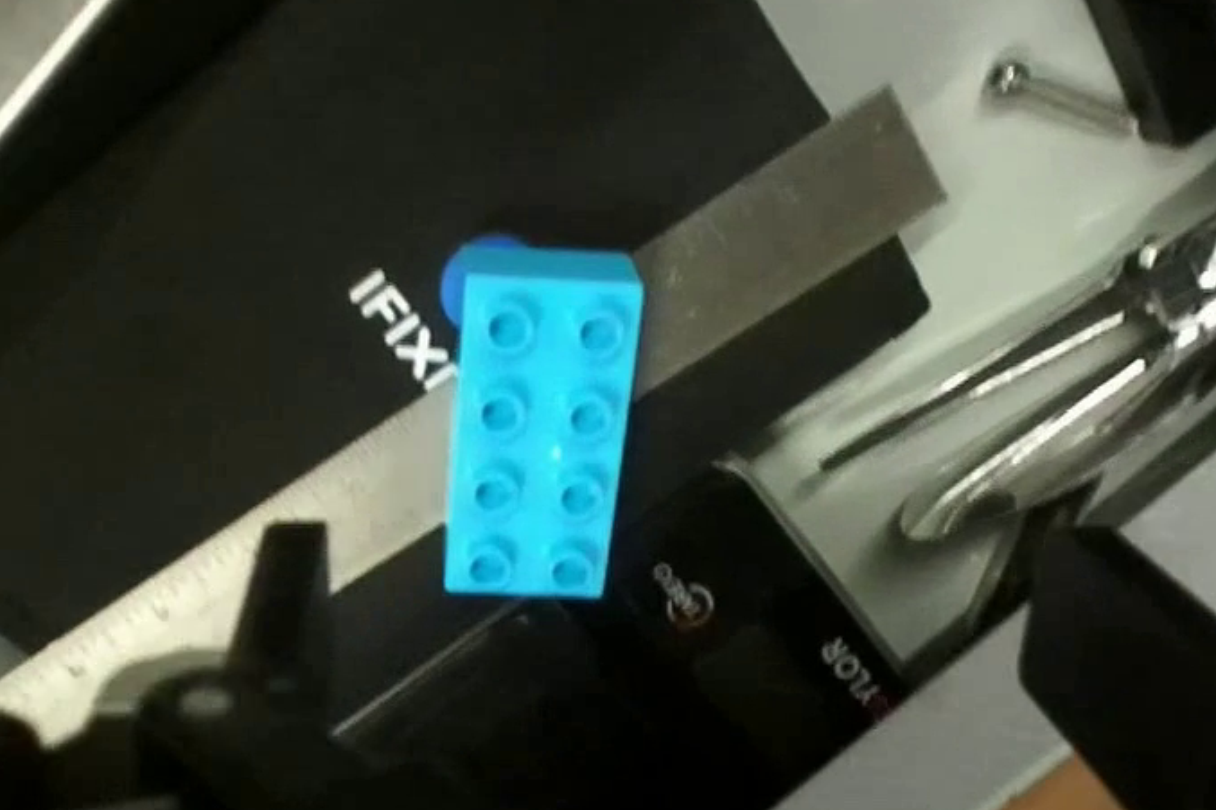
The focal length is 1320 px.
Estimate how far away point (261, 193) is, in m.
0.222
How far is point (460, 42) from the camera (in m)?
0.215
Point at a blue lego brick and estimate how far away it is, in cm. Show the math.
Position in the image: (550, 338)
Edge pixels: (537, 594), (549, 250)
Apparent size = √((549 - 537)² + (594 - 250)²) = 344 px
Physical size ≈ 6.3 cm
Depth = focal length × physical size / apparent size = 1320 × 6.3 / 344 = 24.2 cm
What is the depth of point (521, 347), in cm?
22.3
